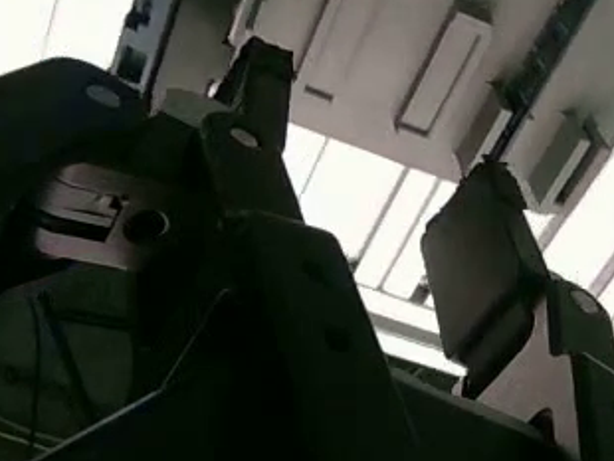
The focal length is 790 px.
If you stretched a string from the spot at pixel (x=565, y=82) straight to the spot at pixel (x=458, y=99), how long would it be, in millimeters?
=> 48 millimeters
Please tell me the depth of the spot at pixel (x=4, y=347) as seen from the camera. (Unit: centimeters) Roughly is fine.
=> 143 centimeters
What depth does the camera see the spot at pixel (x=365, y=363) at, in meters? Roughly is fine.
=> 0.08 meters
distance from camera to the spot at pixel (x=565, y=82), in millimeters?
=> 324 millimeters
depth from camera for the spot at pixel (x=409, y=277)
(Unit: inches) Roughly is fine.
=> 15 inches
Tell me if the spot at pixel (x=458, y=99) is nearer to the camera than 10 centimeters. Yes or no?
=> no
